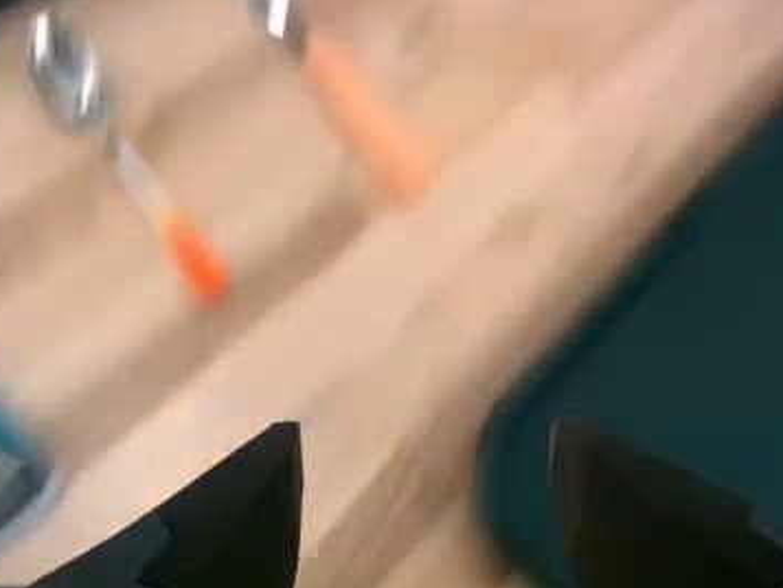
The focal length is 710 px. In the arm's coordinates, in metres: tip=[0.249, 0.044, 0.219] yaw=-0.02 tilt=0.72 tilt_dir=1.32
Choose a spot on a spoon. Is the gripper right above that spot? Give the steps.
Spoon: at (69, 71)
Where the gripper would land: (288, 539)
Error right in the picture ≈ -0.129 m
Error up in the picture ≈ 0.245 m
Picture right, in the arm's axes = (cos(yaw), sin(yaw)) = (cos(-0.02), sin(-0.02)) = (1.000, -0.020)
Picture up, in the arm's axes = (-sin(yaw), cos(yaw)) = (0.020, 1.000)
Move = error right × picture right + error up × picture up = -0.129 × (1.000, -0.020) + 0.245 × (0.020, 1.000) = (-0.124, 0.248) m
Goal = tip + move = (0.249, 0.044) + (-0.124, 0.248) = (0.125, 0.292) m
Distance to move = √((-0.124)² + 0.248²) = 0.277 m
Lined up (within 0.02 m)? 0.277 ≥ 0.02, so no
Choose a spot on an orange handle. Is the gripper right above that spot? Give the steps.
Orange handle: at (393, 152)
Where the gripper would land: (288, 539)
Error right in the picture ≈ 0.054 m
Error up in the picture ≈ 0.215 m
Picture right, in the arm's axes = (cos(yaw), sin(yaw)) = (cos(-0.02), sin(-0.02)) = (1.000, -0.020)
Picture up, in the arm's axes = (-sin(yaw), cos(yaw)) = (0.020, 1.000)
Move = error right × picture right + error up × picture up = 0.054 × (1.000, -0.020) + 0.215 × (0.020, 1.000) = (0.058, 0.214) m
Goal = tip + move = (0.249, 0.044) + (0.058, 0.214) = (0.307, 0.258) m
Distance to move = √(0.058² + 0.214²) = 0.222 m
Lined up (within 0.02 m)? 0.222 ≥ 0.02, so no
